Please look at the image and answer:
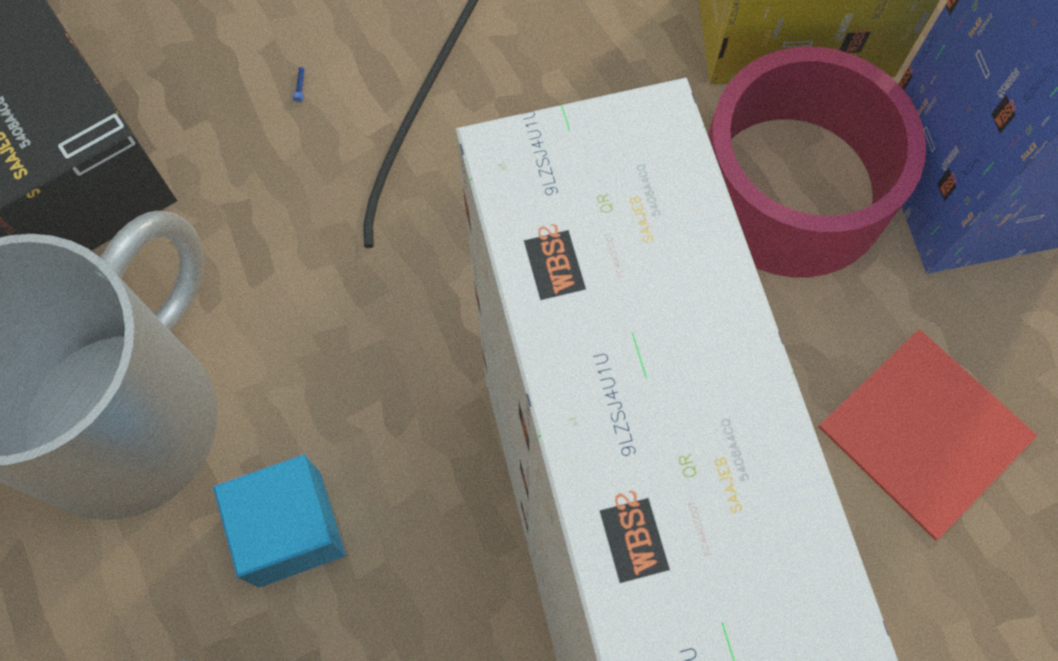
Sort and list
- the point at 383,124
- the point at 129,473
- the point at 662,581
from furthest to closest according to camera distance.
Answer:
1. the point at 383,124
2. the point at 129,473
3. the point at 662,581

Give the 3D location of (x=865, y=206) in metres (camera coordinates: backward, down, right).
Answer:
(-0.482, -0.058, 0.158)

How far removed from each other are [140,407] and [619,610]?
8.66 inches

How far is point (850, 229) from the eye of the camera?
0.425m

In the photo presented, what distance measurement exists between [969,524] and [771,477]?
0.825 ft

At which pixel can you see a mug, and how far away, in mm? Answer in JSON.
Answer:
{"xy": [80, 363], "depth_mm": 450}

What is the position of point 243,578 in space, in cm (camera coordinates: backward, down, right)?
(-39.3, 9.5, -10.9)

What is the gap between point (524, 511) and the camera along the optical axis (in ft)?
1.248

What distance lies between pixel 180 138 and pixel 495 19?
6.52 inches

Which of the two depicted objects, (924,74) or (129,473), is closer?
(129,473)

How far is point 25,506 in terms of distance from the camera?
1.418 feet

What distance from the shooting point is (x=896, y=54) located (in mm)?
488

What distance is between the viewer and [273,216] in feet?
1.573

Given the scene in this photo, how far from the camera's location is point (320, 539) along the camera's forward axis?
391mm

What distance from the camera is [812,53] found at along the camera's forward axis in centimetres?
45.5

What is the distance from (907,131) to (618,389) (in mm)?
273

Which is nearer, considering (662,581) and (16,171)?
(662,581)

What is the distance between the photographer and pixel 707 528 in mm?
219
